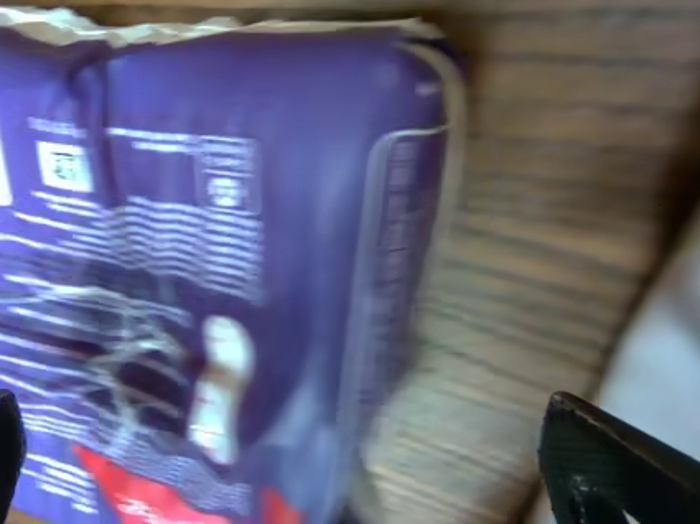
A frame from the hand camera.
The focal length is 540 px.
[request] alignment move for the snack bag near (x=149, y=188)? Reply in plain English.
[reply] Move the gripper 0.021 meters to the left and 0.040 meters up.
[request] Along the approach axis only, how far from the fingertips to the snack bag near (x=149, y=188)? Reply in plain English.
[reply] Something like 0.011 meters.
